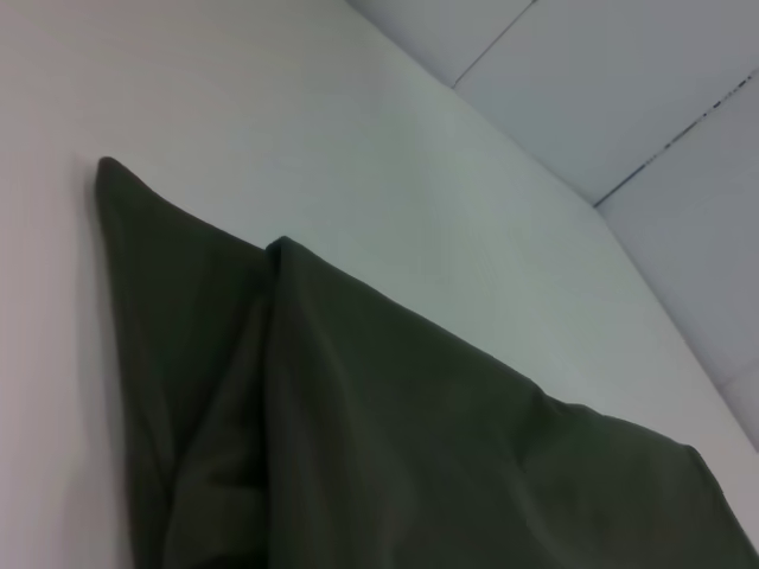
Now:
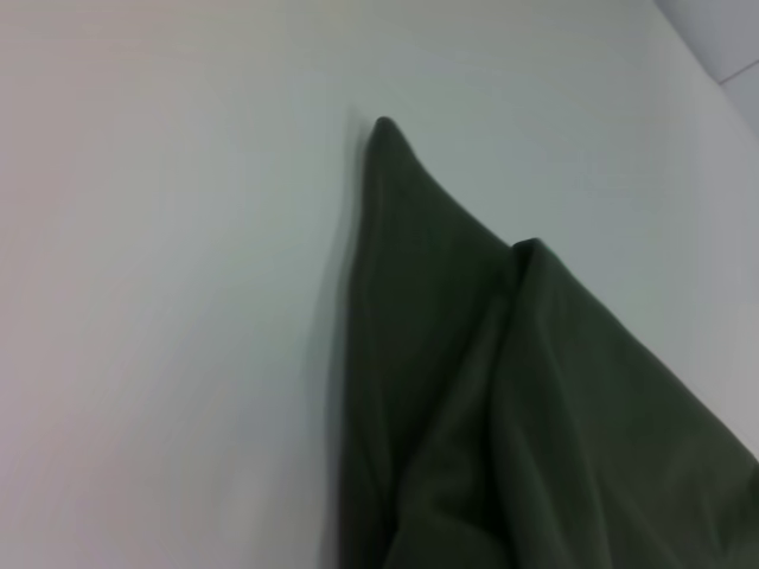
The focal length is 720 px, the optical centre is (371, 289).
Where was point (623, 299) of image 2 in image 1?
[393, 279]
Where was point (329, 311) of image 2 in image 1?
[85, 337]
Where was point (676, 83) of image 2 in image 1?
[410, 93]
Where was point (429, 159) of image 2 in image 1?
[171, 188]
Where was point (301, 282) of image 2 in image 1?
[49, 316]
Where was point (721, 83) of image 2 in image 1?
[453, 87]
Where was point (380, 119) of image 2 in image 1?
[102, 159]
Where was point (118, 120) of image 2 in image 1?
out of view
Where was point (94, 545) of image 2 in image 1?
out of view
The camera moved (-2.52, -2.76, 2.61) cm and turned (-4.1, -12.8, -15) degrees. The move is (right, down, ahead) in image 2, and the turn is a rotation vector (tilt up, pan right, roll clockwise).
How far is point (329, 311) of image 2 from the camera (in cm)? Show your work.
In image 1: (85, 337)
Lens distortion: small
With the camera's turn undone = (85, 337) rotated by (4.1, 12.8, 15) degrees = (261, 233)
Shift in y = 233 − 311 = -78 px
Pixels from centre = 233 − 289 = -56 px
Depth = (focal length × move down − pixels from centre × move ahead) ÷ shift = (720 × (-2.76) − (-56) × 2.61) ÷ (-78) = (-1987.2 − (-146.16)) ÷ (-78) = -1841.04 ÷ (-78) = 23.6 cm
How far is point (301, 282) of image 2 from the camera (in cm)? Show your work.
In image 1: (49, 316)
Lens distortion: small
With the camera's turn undone = (49, 316) rotated by (4.1, 12.8, 15) degrees = (235, 206)
Shift in y = 206 − 282 = -76 px
Pixels from centre = 206 − 289 = -83 px
Depth = (focal length × move down − pixels from centre × move ahead) ÷ shift = (720 × (-2.76) − (-83) × 2.61) ÷ (-76) = (-1987.2 − (-216.63)) ÷ (-76) = -1770.57 ÷ (-76) = 23.3 cm
